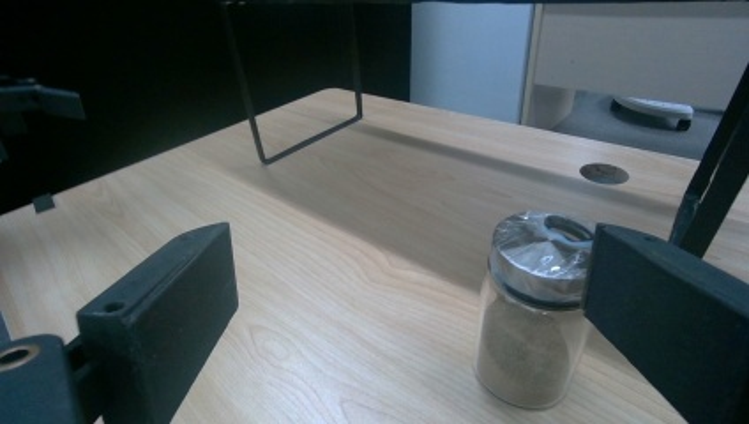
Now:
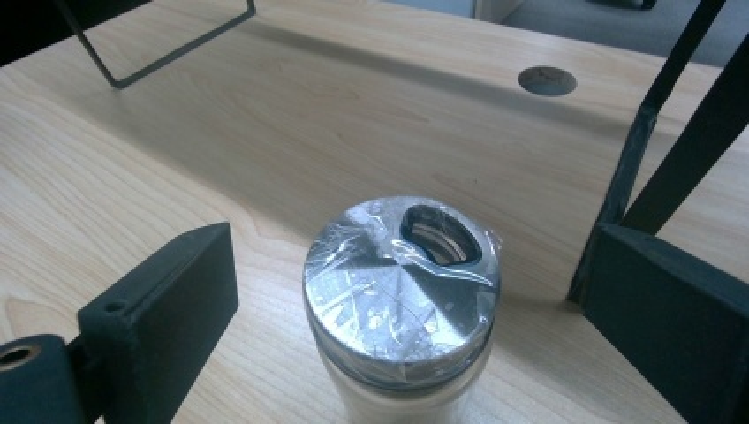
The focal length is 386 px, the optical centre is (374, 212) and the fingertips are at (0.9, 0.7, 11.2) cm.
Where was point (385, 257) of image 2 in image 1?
[540, 236]
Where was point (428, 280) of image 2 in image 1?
[564, 247]
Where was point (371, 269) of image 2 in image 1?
[531, 243]
